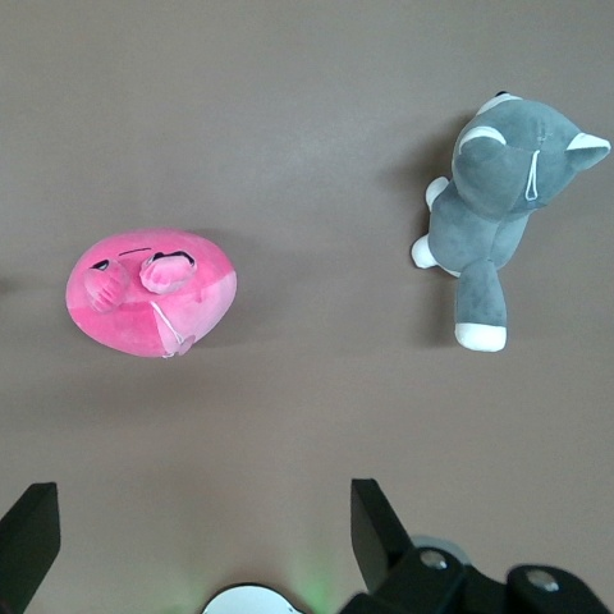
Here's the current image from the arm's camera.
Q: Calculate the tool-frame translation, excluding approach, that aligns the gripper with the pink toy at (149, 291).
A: 7.3 cm to the left and 4.0 cm up
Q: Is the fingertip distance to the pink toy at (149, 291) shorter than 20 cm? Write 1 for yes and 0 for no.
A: 0
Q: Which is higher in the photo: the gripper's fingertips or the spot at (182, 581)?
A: the gripper's fingertips
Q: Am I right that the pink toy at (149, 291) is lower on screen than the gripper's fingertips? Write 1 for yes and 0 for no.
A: 0
